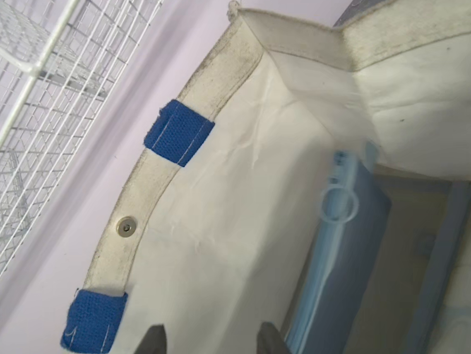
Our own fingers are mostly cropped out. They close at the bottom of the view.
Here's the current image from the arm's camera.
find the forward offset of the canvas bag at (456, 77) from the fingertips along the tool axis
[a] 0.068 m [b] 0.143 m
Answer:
[a] 0.068 m
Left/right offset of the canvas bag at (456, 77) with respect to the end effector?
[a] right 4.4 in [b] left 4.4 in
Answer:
[a] right 4.4 in
